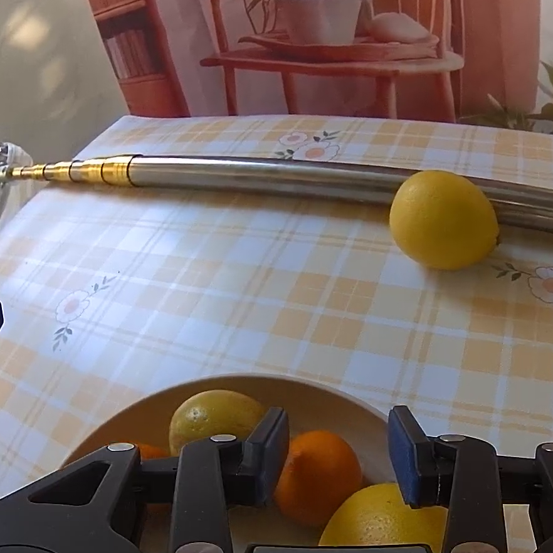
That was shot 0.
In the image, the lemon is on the right.
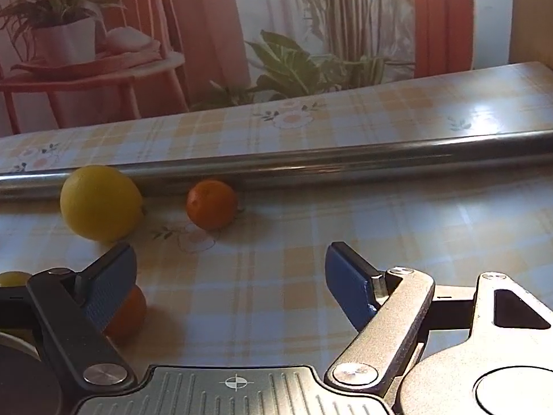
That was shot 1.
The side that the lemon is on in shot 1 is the left.
